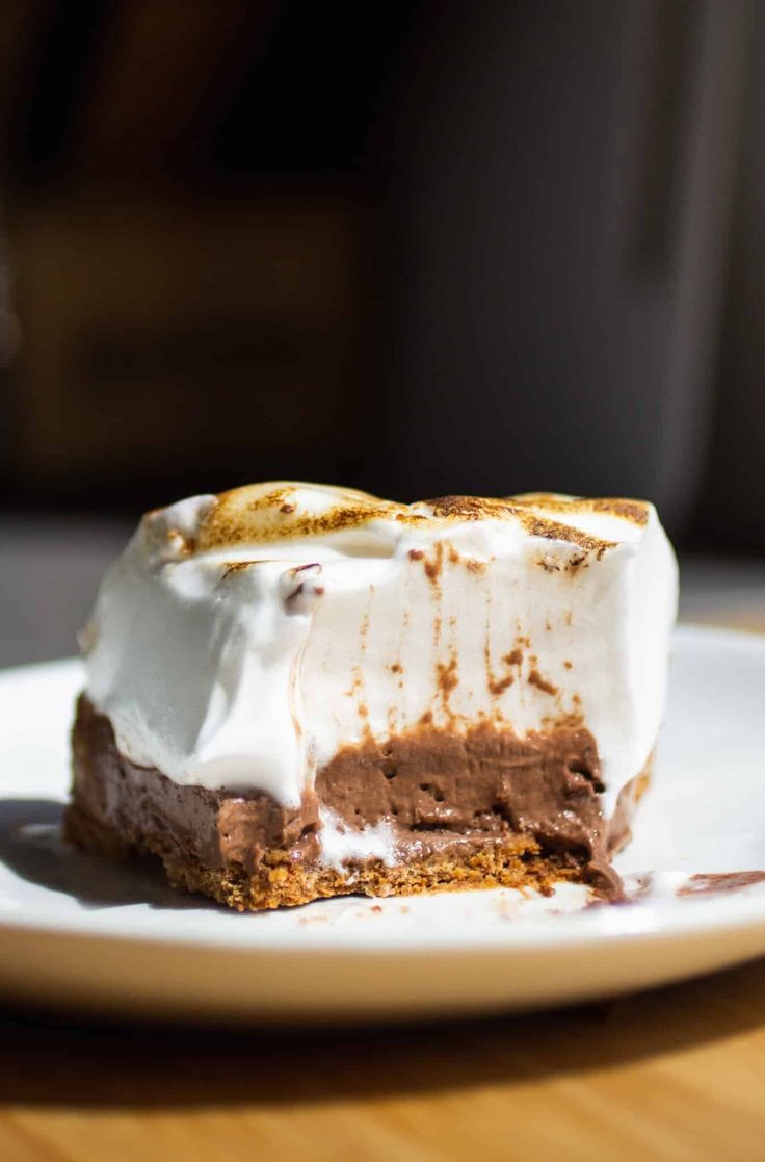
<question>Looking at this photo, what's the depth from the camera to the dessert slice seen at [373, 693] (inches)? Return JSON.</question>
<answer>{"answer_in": 10.6}</answer>
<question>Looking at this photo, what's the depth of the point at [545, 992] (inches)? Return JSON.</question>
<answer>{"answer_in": 8.3}</answer>
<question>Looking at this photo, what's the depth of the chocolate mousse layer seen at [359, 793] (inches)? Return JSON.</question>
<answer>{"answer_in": 10.6}</answer>
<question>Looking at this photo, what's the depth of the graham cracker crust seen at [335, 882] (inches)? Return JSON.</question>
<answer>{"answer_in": 10.4}</answer>
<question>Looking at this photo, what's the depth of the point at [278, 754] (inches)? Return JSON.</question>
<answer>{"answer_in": 10.1}</answer>
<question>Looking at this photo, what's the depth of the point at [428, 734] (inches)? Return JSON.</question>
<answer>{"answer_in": 10.7}</answer>
